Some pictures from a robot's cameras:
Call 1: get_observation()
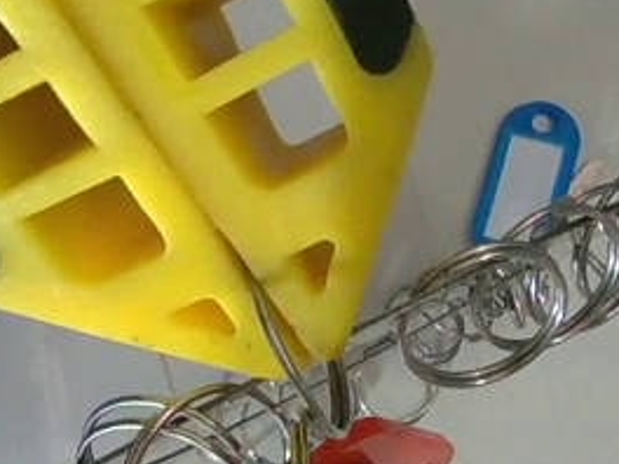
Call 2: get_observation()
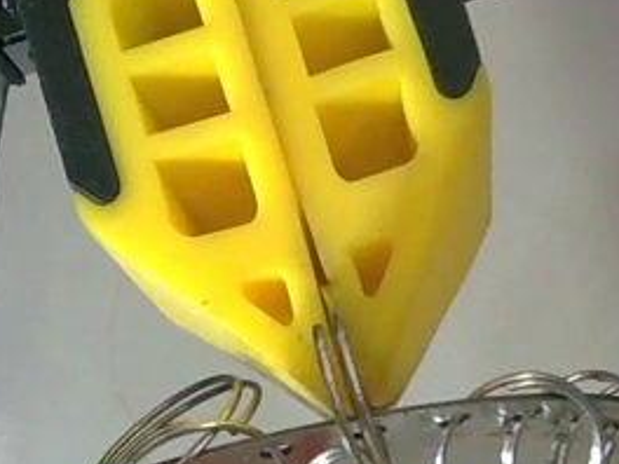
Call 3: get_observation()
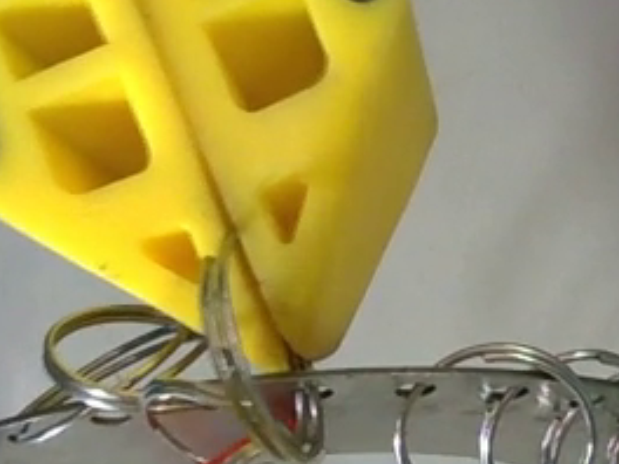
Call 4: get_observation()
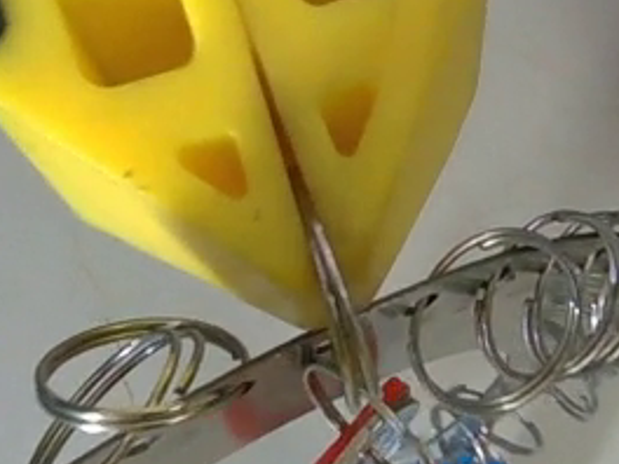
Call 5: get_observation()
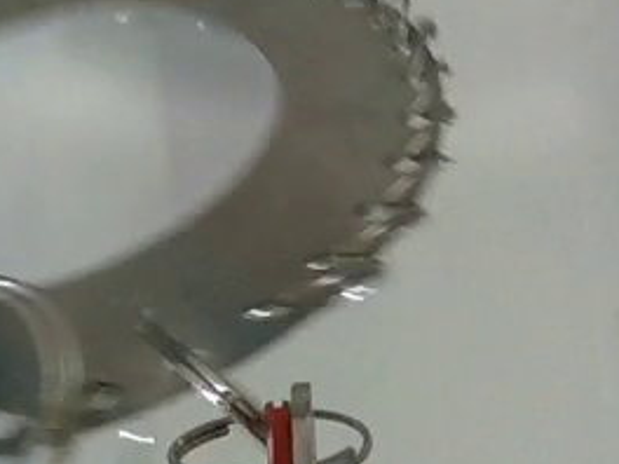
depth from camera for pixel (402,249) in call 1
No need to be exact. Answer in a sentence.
The range from the camera to pixel (402,249) in call 1 is 25 cm.

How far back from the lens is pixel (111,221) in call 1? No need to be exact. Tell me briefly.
The depth at pixel (111,221) in call 1 is 9 cm.

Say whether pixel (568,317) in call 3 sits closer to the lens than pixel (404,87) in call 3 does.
No.

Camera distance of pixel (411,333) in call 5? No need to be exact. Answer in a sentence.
Measured from the camera, pixel (411,333) in call 5 is 19 cm away.

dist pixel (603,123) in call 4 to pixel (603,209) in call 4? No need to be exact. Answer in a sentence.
The estimated distance from pixel (603,209) in call 4 to pixel (603,123) in call 4 is 4 cm.

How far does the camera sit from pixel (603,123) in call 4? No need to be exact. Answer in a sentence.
From where the picture was taken, pixel (603,123) in call 4 is about 33 cm away.

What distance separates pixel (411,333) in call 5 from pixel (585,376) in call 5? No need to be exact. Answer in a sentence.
The actual distance between pixel (411,333) in call 5 and pixel (585,376) in call 5 is close to 4 cm.

